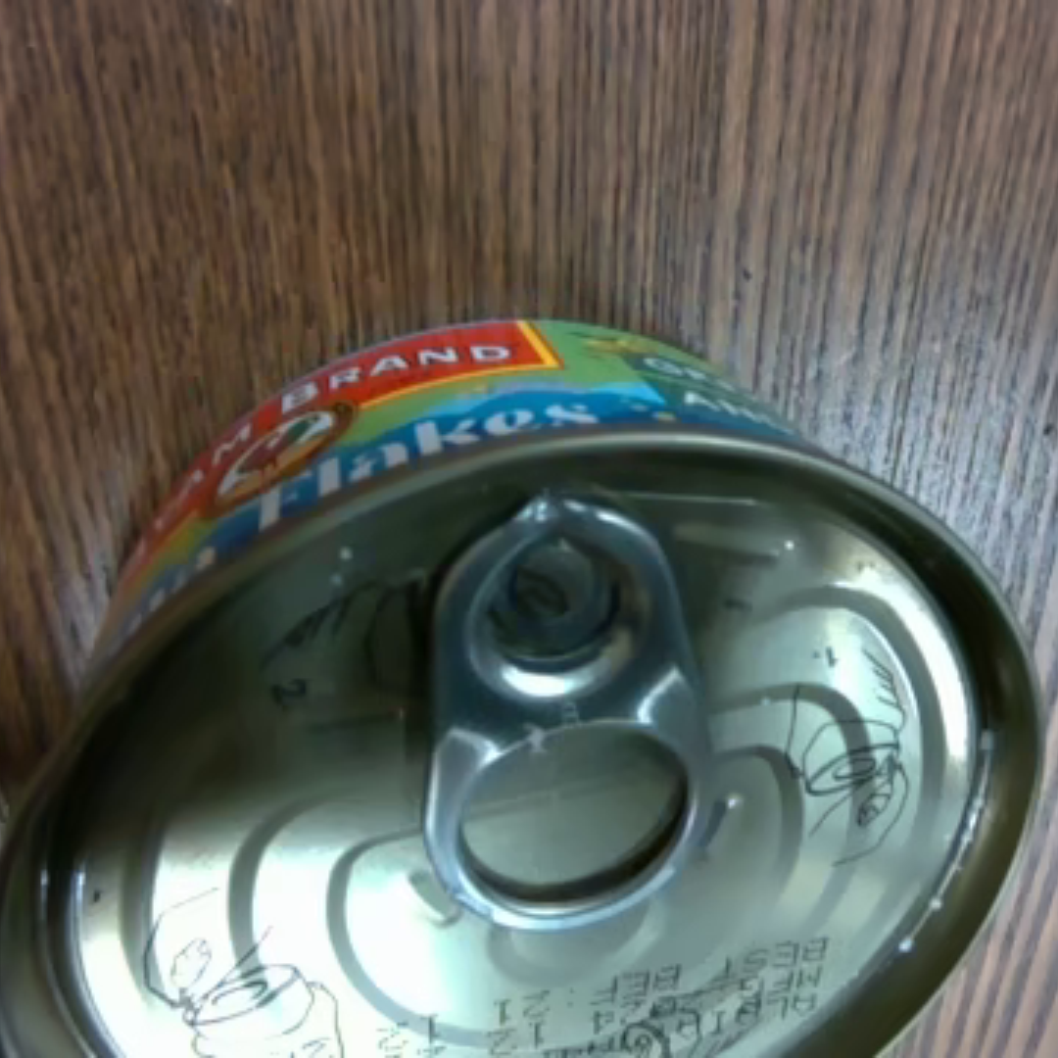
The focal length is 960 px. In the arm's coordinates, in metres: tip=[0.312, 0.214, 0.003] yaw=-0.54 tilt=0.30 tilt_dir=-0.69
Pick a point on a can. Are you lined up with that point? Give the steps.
Can: pixel (545, 765)
Spot straight below the gripper: (647, 875)
Gap right in the picture: about -0.011 m
Gap up in the picture: about 0.028 m
Picture right, in the arm's axes = (cos(yaw), sin(yaw)) = (cos(-0.54), sin(-0.54)) = (0.858, -0.514)
Picture up, in the arm's axes = (-sin(yaw), cos(yaw)) = (0.514, 0.858)
Move = gap right * picture right + gap up * picture up = -0.011 * (0.858, -0.514) + 0.028 * (0.514, 0.858) = (0.005, 0.030) m
Goal = tip + move = (0.312, 0.214) + (0.005, 0.030) = (0.317, 0.244) m
Distance to move = sqrt(0.005^2 + 0.030^2) = 0.030 m
Lined up (within 0.02 m)? 0.030 >= 0.02, so no
